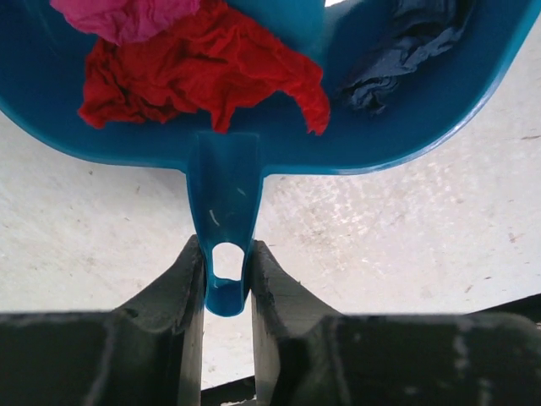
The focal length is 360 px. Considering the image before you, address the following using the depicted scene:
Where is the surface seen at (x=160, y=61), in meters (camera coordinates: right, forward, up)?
(-0.026, 0.083, 0.033)

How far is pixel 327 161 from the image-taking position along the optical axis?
0.094 metres

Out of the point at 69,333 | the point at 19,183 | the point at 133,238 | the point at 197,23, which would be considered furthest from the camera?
the point at 133,238

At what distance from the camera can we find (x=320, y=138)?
99 millimetres

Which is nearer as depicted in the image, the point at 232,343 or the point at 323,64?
the point at 323,64

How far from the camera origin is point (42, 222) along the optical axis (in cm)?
15.6

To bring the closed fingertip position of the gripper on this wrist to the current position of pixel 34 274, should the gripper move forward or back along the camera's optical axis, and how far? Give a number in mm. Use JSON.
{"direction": "forward", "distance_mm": 27}

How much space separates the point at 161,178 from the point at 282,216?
56 mm

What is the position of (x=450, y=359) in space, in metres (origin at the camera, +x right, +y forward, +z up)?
(0.016, 0.033, -0.014)

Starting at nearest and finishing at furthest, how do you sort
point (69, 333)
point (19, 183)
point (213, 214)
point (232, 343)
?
point (69, 333) → point (213, 214) → point (19, 183) → point (232, 343)

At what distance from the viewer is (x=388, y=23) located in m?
0.102

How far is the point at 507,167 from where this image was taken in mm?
160

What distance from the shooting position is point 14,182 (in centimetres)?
14.1

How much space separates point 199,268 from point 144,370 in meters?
0.062

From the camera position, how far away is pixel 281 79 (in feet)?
0.285

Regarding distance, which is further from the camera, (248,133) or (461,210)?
(461,210)

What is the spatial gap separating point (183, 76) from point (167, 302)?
0.053 metres

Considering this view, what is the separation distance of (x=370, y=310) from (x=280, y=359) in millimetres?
186

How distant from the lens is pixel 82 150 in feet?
0.283

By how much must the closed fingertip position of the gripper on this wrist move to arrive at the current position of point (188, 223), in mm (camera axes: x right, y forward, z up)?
(-22, 15, 9)

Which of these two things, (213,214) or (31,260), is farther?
(31,260)

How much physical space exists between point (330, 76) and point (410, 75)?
21mm

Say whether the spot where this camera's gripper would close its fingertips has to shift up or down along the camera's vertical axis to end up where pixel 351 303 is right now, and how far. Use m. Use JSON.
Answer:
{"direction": "down", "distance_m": 0.039}

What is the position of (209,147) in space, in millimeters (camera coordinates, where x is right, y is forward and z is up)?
(-17, 96, 15)

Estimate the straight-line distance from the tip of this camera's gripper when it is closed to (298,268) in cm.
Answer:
5.3

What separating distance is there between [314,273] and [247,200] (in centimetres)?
10.2

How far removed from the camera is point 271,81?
0.088 m
